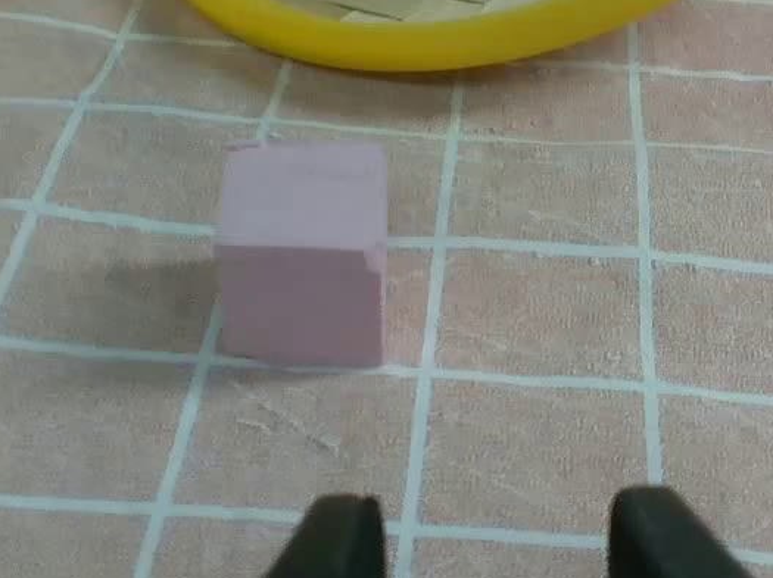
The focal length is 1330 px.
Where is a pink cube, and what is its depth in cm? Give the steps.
Pixel: (302, 187)
Edge pixels: (298, 364), (303, 143)
Size in pixels = √((303 - 298)² + (364 - 143)²) = 221 px
True size ≈ 4.7 cm
Distance from the camera = focal length · true size / size in pixels = 1330 · 4.7 / 221 = 28.3 cm
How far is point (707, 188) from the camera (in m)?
0.330
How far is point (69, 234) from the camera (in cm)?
31.3
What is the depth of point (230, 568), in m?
0.248
